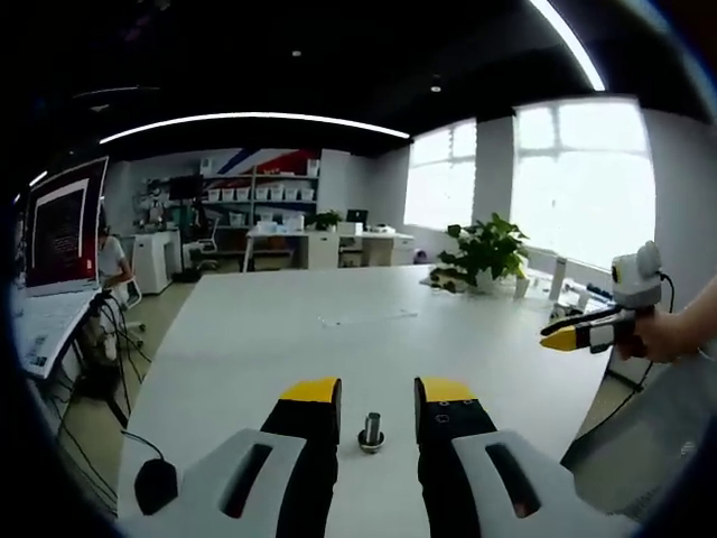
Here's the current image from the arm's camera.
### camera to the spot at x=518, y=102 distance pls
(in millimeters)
about 2097 mm

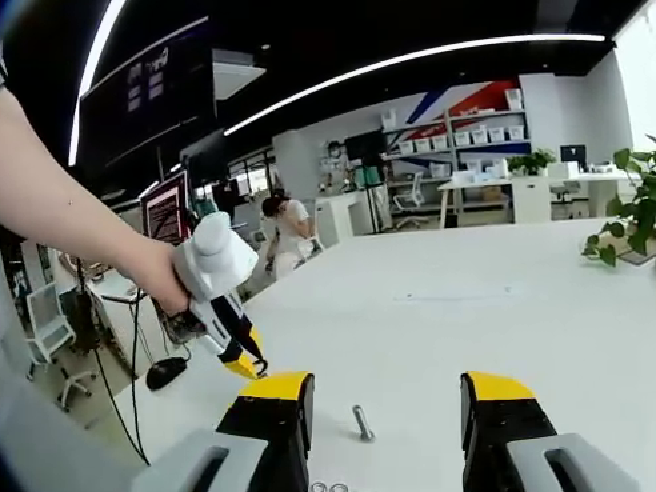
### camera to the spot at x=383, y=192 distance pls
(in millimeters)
about 4820 mm

